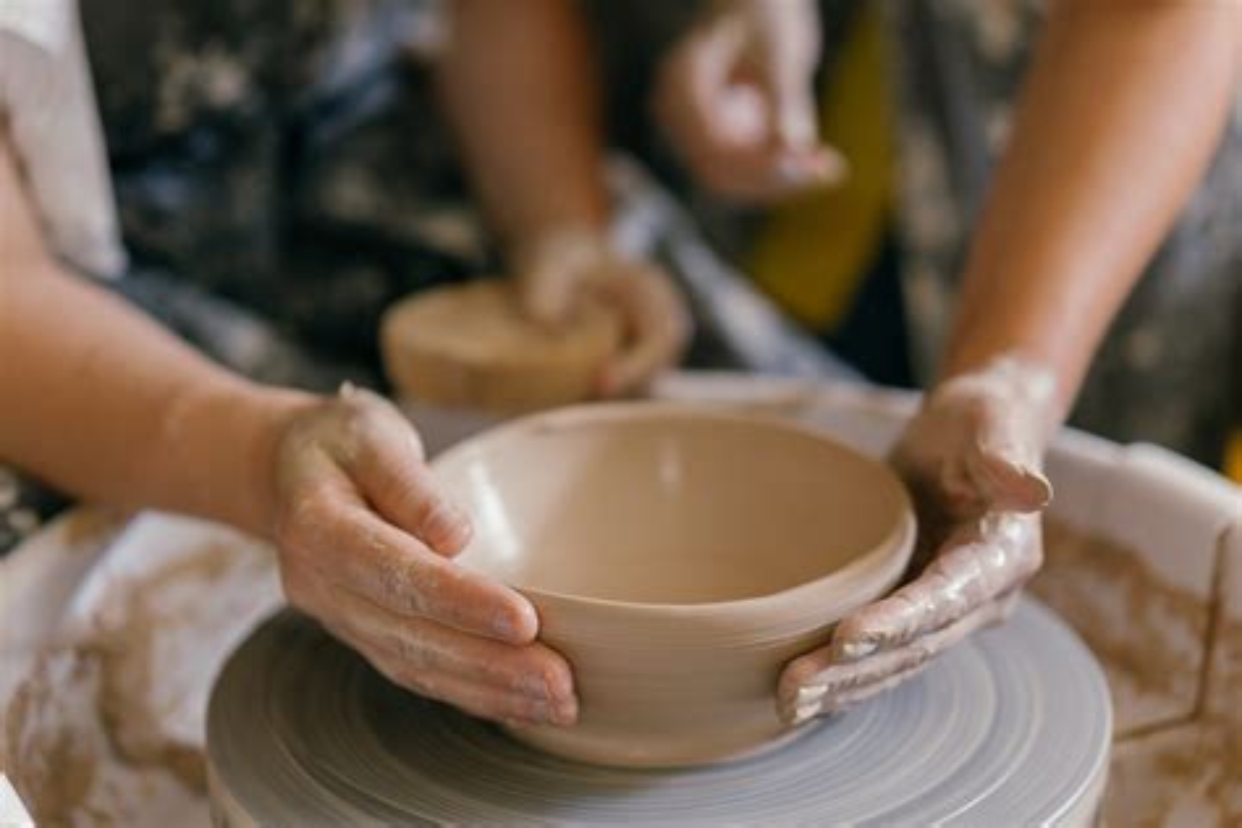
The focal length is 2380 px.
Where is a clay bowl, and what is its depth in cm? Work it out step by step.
Location: (674, 562)
Endpoints: (475, 541), (889, 588)
Apparent size = √((889 - 475)² + (588 - 541)²) = 417 px
Physical size ≈ 15.5 cm
Distance = focal length · physical size / apparent size = 2380 · 15.5 / 417 = 88.5 cm
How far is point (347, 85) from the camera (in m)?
1.191
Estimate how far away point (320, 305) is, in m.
1.148
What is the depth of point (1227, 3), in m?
0.971
